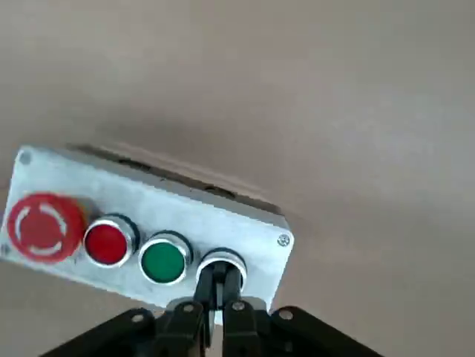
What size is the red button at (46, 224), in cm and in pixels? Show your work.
True size ≈ 3.7 cm
Edges: (46, 193), (46, 262)
Size in the image = 262 − 193 = 69 px
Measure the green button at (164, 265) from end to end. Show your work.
True size ≈ 2.3 cm
Edges: (148, 248), (177, 278)
Size in the image = √((177 − 148)² + (278 − 248)²) = 42 px
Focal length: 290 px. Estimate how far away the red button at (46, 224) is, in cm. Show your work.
Distance = focal length × true size / size in the image = 290 × 3.7 / 69 = 15.6 cm
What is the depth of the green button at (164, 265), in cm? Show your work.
Distance = focal length × true size / size in the image = 290 × 2.3 / 42 = 15.9 cm
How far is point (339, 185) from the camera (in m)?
0.228
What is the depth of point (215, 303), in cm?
14.2
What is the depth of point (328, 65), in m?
0.214
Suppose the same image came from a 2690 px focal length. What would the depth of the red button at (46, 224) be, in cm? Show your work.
Distance = focal length × true size / size in the image = 2690 × 3.7 / 69 = 144.2 cm
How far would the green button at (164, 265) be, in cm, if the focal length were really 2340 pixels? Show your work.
Distance = focal length × true size / size in the image = 2340 × 2.3 / 42 = 128.1 cm
